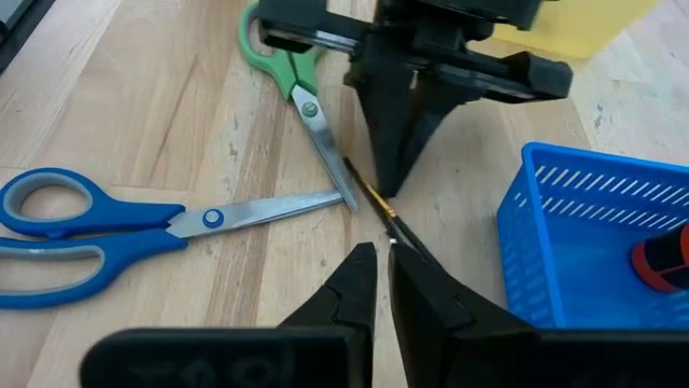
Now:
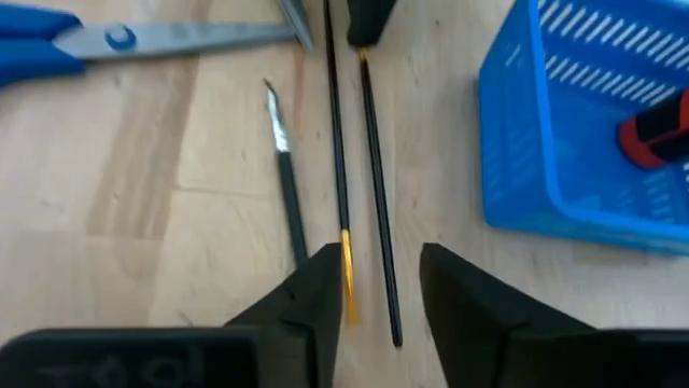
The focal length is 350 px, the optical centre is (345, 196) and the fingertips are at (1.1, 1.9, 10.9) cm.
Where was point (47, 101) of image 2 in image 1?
[161, 273]
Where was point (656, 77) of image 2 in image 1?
[657, 210]
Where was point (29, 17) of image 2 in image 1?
[152, 212]
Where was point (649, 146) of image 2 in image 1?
[662, 274]
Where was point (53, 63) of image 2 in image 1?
[165, 244]
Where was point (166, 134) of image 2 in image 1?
[246, 292]
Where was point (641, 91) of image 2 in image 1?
[646, 219]
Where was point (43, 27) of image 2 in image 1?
[160, 218]
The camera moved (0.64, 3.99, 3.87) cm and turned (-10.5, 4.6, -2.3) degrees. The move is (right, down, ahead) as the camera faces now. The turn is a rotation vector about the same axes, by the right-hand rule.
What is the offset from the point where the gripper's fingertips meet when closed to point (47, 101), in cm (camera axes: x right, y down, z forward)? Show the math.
Match in image 1: (161, 273)
Lens distortion: small
Corrected for the turn = (161, 273) rotated by (10.5, -4.6, 2.3) degrees = (126, 202)
Parallax in y = 202 - 101 = 101 px
Pixels from centre = 202 - 196 = 6 px
Depth = (focal length * move down - pixels from centre * move ahead) / parallax = (350 * 3.99 - 6 * 3.87) / 101 = (1396.5 - 23.22) / 101 = 1373.28 / 101 = 13.6 cm
Right of the camera = (x - centre x) * depth / focal length = (47 - 345) * 13.6 / 350 = -11.6 cm
Down from the camera = (y - centre y) * depth / focal length = (101 - 196) * 13.6 / 350 = -3.7 cm
Offset = (right, down, depth) - fingertips = (-11.6, -3.7, 13.6) - (1.1, 1.9, 10.9) = (-12.7, -5.6, 2.7) cm
Between the fingers? no
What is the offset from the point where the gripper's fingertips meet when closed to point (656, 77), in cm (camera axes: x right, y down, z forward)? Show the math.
Match in image 1: (657, 210)
Lens distortion: small
Corrected for the turn = (657, 210) rotated by (10.5, -4.6, 2.3) degrees = (612, 158)
Parallax in y = 158 - 77 = 81 px
Pixels from centre = 158 - 196 = -38 px
Depth = (focal length * move down - pixels from centre * move ahead) / parallax = (350 * 3.99 - (-38) * 3.87) / 81 = (1396.5 - (-147.06)) / 81 = 1543.56 / 81 = 19.1 cm
Right of the camera ~ 17.2 cm
Down from the camera ~ -6.6 cm
Offset = (right, down, depth) - fingertips = (17.2, -6.6, 19.1) - (1.1, 1.9, 10.9) = (16.1, -8.5, 8.2) cm
Between the fingers? no
